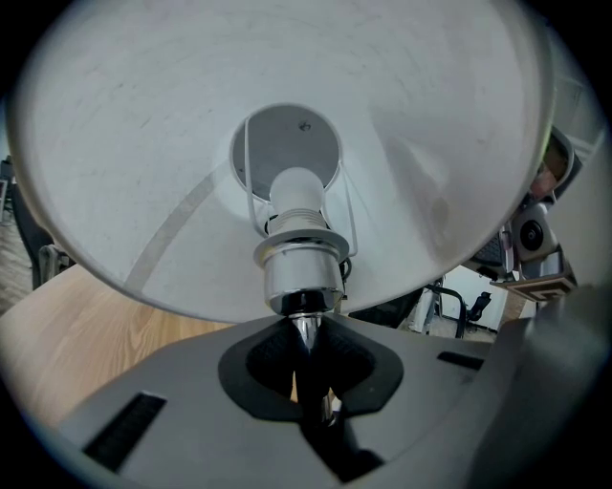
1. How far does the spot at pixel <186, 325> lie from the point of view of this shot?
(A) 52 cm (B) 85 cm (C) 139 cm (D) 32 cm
D
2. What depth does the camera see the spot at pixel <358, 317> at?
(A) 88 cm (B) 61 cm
A
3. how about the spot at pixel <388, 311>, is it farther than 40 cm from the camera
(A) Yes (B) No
A
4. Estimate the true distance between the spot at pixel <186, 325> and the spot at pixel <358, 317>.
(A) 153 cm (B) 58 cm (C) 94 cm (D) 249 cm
C
